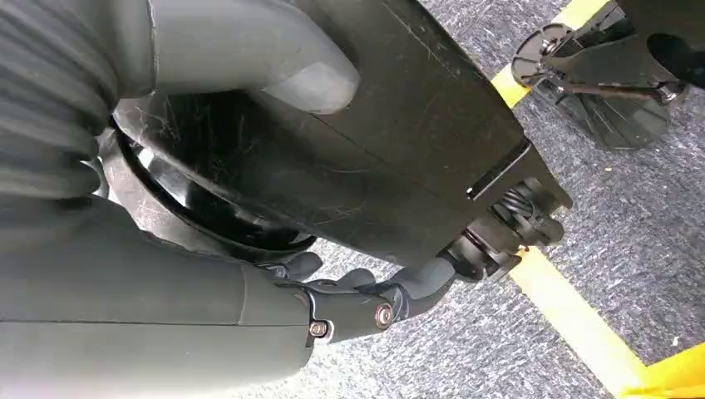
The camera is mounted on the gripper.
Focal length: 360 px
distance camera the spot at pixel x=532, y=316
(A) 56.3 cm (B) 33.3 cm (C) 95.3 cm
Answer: (A)
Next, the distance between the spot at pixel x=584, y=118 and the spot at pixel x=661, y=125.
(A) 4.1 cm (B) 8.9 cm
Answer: (B)
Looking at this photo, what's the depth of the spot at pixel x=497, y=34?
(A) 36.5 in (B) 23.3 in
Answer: (B)
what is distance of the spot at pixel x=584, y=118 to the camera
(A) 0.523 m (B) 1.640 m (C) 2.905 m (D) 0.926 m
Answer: (A)
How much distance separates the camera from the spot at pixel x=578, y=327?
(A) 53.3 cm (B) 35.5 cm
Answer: (A)
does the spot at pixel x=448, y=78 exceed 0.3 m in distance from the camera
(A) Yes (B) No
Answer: (B)
